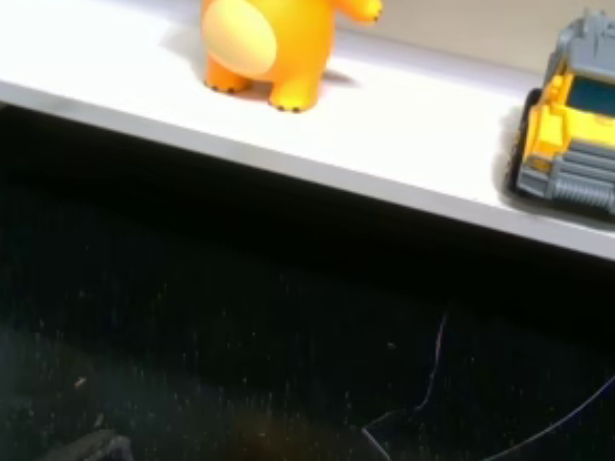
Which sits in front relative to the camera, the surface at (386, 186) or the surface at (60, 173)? The surface at (386, 186).
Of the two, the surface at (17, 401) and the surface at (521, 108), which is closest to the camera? The surface at (17, 401).
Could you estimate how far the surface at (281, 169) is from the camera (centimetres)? Around 32.5 cm.
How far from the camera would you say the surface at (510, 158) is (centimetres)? Around 30.5 cm.
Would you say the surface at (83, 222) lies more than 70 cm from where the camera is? No.
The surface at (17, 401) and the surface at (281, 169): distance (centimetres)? Around 15.0 cm.
